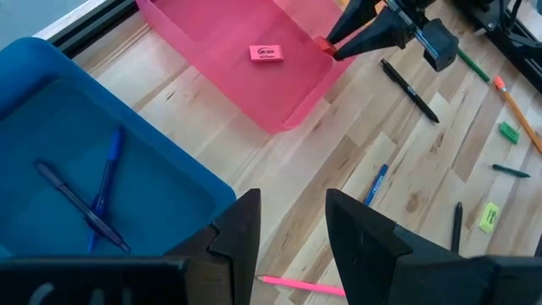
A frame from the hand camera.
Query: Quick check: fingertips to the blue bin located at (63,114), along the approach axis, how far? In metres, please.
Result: 0.20
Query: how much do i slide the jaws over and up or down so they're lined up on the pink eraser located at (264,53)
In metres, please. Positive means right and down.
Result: [-0.02, -0.06]
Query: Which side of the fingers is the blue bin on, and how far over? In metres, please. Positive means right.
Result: -0.25
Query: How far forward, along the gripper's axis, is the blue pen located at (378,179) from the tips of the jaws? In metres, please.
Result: 0.28
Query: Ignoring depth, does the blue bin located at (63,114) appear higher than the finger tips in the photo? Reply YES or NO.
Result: YES
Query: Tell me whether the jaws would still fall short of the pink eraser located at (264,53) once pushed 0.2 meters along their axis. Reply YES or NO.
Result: YES
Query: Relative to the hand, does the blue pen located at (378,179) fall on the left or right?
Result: right
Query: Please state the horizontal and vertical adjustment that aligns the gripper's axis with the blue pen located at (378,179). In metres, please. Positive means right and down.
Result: [0.15, 0.12]
